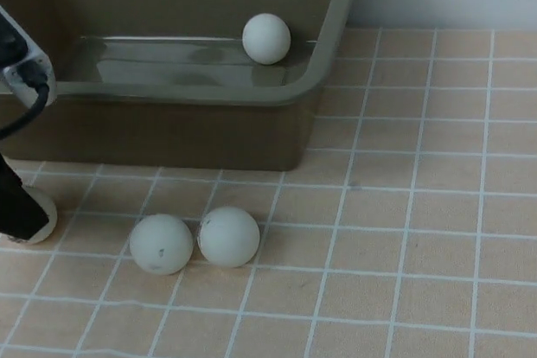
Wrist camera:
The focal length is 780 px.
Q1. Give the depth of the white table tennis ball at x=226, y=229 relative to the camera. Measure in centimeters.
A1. 49.5 cm

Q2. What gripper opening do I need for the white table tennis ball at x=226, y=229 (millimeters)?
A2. 39 mm

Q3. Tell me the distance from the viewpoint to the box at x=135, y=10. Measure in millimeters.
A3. 695 mm

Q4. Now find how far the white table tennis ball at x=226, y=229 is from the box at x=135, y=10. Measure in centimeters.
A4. 30.4 cm

